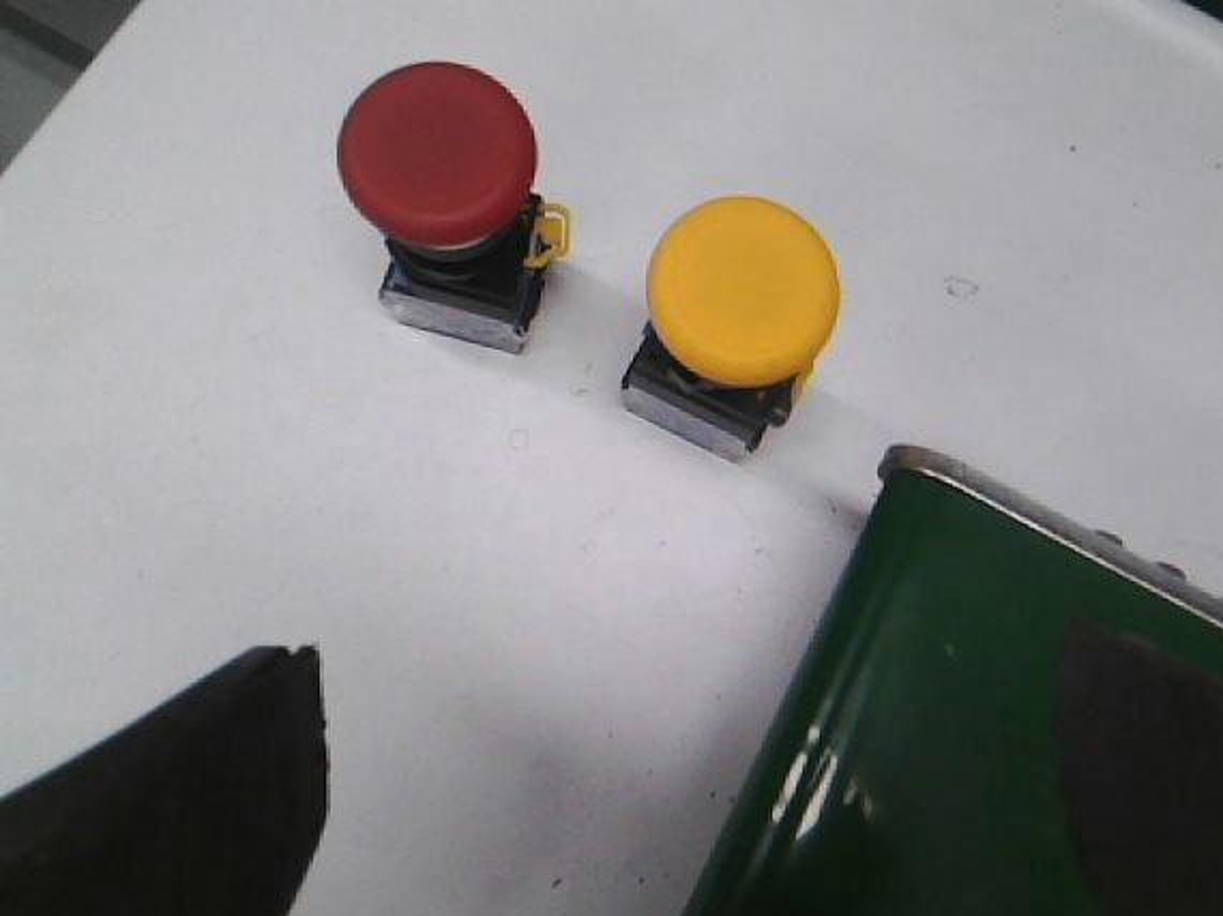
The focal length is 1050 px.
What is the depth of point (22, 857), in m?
0.06
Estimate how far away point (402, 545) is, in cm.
25.9
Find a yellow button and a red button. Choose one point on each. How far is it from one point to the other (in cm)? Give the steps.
Yellow button: pixel (741, 269), depth ≈ 20.3 cm
Red button: pixel (436, 138), depth ≈ 20.4 cm
Difference in the image plane ≈ 6.4 cm
Depth difference = 20.4 - 20.3 = 0.1 cm
Total distance = √(difference in the image plane² + depth difference²) = √(6.4² + 0.1²) = 6.4 cm
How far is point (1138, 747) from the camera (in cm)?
9.1
